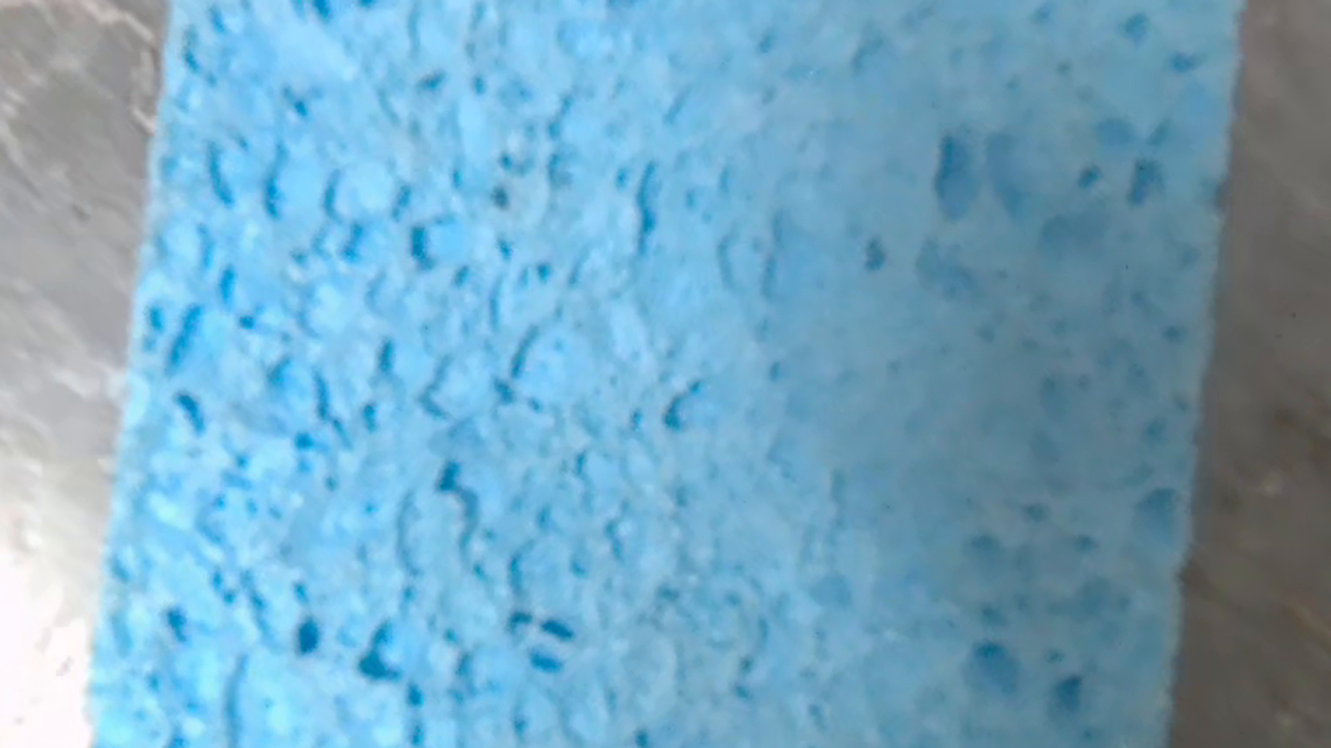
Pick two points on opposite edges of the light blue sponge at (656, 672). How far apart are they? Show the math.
Physical size ~ 7.4 cm
Edge pixels: (101, 611), (1165, 728)
Size in the image = sqrt((1165 - 101)**2 + (728 - 611)**2) = 1070 px
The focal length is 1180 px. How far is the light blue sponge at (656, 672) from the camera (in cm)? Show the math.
Depth = focal length * physical size / size in the image = 1180 * 7.4 / 1070 = 8.2 cm
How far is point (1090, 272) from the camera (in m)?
0.084
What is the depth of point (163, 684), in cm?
7.9
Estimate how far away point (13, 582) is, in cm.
9.9
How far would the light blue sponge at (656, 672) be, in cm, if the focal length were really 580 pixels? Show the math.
Depth = focal length * physical size / size in the image = 580 * 7.4 / 1070 = 4.0 cm
